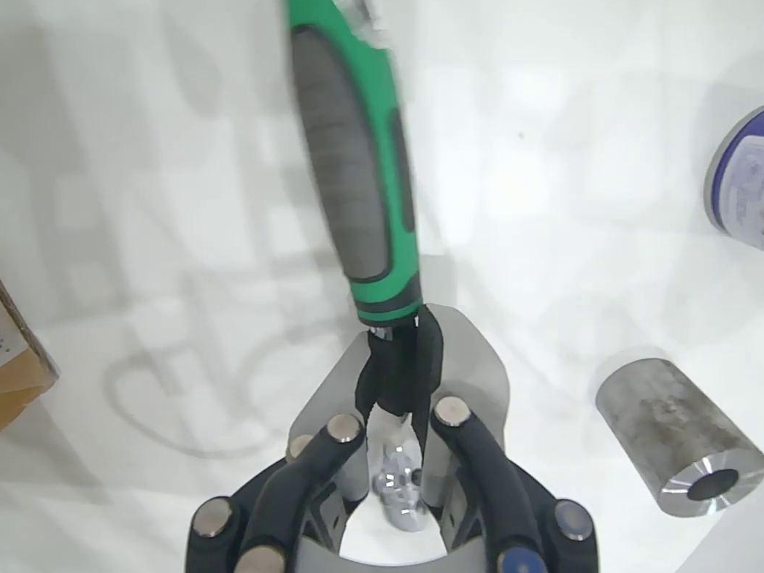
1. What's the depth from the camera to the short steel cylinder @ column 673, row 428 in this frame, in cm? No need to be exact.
Roughly 12 cm.
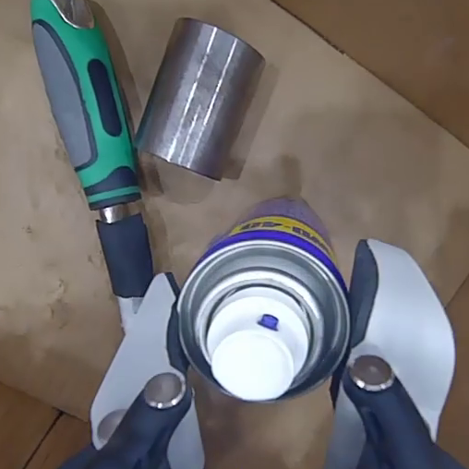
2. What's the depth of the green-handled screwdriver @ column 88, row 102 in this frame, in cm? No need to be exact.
Roughly 18 cm.
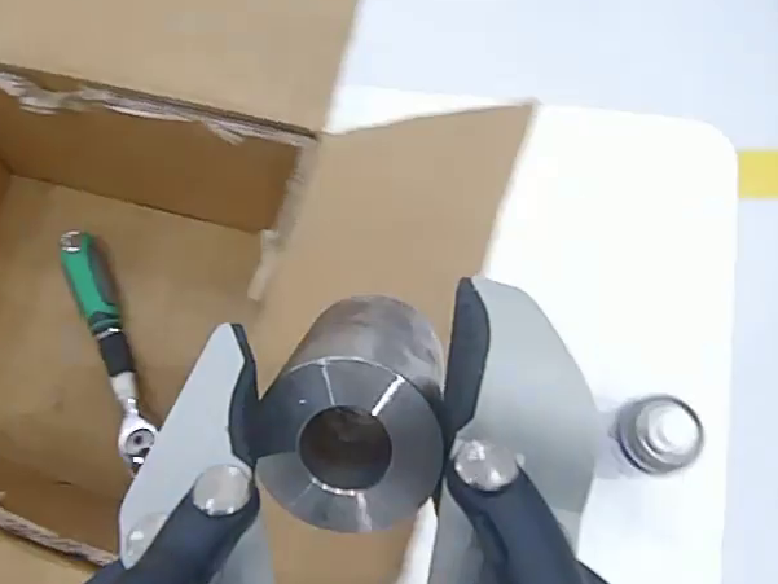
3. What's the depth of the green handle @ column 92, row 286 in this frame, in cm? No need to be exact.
Roughly 47 cm.
